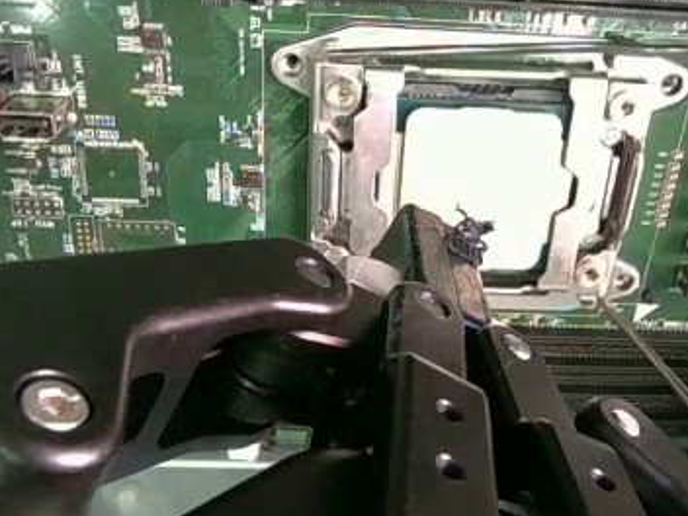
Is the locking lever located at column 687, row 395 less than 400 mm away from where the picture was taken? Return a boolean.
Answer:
True
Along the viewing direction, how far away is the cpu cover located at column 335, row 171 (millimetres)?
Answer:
Approx. 194 mm
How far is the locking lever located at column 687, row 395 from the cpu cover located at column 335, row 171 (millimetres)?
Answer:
Approx. 125 mm
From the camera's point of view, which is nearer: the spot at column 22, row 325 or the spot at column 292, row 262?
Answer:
The spot at column 22, row 325
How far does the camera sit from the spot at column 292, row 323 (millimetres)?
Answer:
Approx. 105 mm
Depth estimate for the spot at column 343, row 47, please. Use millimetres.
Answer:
Approx. 186 mm
